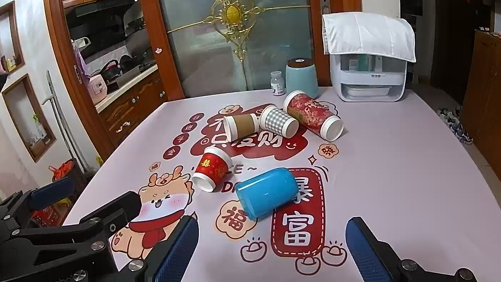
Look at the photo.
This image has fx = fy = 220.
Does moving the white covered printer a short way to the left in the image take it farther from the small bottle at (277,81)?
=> No.
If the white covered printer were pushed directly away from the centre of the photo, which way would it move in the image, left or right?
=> Right.
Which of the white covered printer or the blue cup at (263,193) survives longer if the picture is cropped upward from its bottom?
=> The white covered printer.
